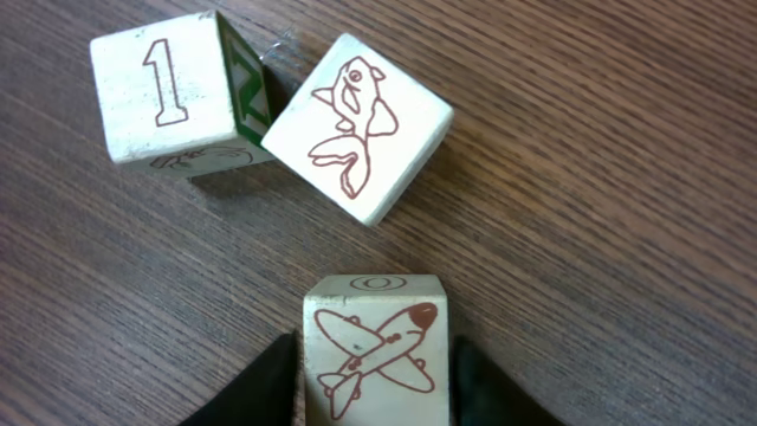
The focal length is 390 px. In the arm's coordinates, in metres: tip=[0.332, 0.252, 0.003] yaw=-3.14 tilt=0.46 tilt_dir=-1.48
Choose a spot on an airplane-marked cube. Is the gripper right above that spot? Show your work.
Airplane-marked cube: pixel (374, 320)
Spot straight below the gripper: (374, 352)
Error right in the picture ≈ 0.001 m
Error up in the picture ≈ 0.013 m
Picture right, in the arm's axes = (cos(yaw), sin(yaw)) = (cos(-3.14), sin(-3.14)) = (-1.000, -0.002)
Picture up, in the arm's axes = (-sin(yaw), cos(yaw)) = (0.002, -1.000)
Move = error right × picture right + error up × picture up = 0.001 × (-1.000, -0.002) + 0.013 × (0.002, -1.000) = (-0.001, -0.013) m
Goal = tip + move = (0.332, 0.252) + (-0.001, -0.013) = (0.331, 0.239) m
Length of the move = √((-0.001)² + (-0.013)²) = 0.013 m
Lined up (within 0.02 m)? 0.013 < 0.02, so yes
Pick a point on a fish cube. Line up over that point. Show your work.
Fish cube: pixel (358, 130)
Spot straight below the gripper: (374, 352)
Error right in the picture ≈ -0.003 m
Error up in the picture ≈ 0.051 m
Picture right, in the arm's axes = (cos(yaw), sin(yaw)) = (cos(-3.14), sin(-3.14)) = (-1.000, -0.002)
Picture up, in the arm's axes = (-sin(yaw), cos(yaw)) = (0.002, -1.000)
Move = error right × picture right + error up × picture up = -0.003 × (-1.000, -0.002) + 0.051 × (0.002, -1.000) = (0.003, -0.051) m
Goal = tip + move = (0.332, 0.252) + (0.003, -0.051) = (0.335, 0.201) m
Length of the move = √(0.003² + (-0.051)²) = 0.051 m
Lined up before moving (within 0.02 m)? 0.051 ≥ 0.02, so no
